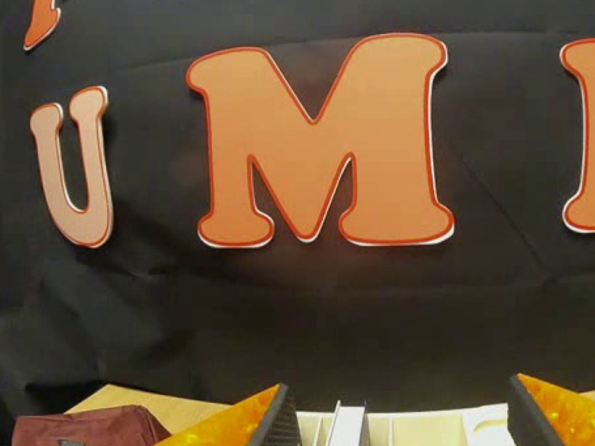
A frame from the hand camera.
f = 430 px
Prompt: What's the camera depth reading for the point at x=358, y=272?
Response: 23.2 in

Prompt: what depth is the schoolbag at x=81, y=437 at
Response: 20.3 in

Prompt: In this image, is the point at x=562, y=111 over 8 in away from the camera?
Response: yep

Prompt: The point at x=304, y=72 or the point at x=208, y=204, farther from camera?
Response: the point at x=208, y=204

